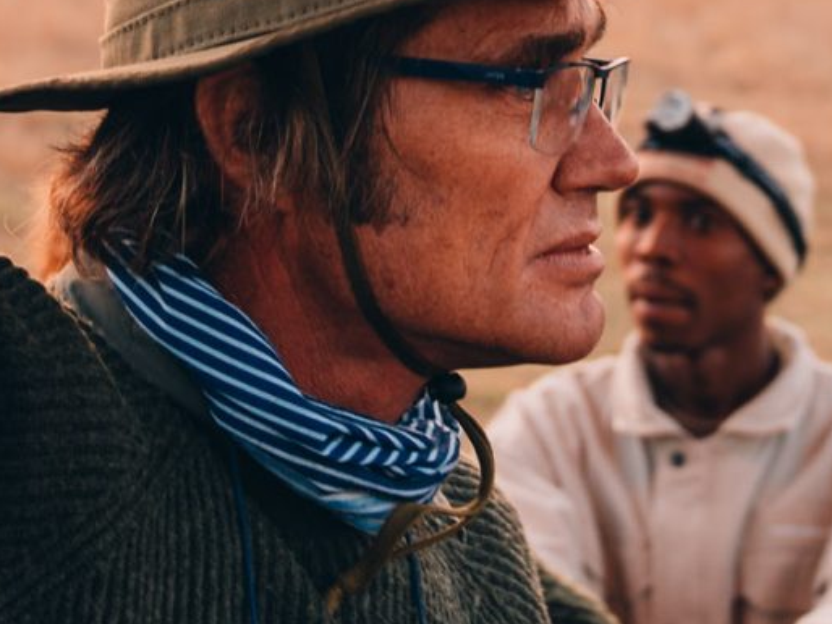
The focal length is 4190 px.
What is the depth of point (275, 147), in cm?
187.0
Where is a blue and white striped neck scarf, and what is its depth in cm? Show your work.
Location: (284, 406)
Edge pixels: (104, 261), (424, 500)
Apparent size = sqrt((424 - 104)^2 + (500 - 261)^2) = 399 px
Real size ≈ 17.1 cm
Depth = focal length * real size / apparent size = 4190 * 17.1 / 399 = 179.6 cm
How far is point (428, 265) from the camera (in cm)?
185.4
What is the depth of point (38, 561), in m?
1.660
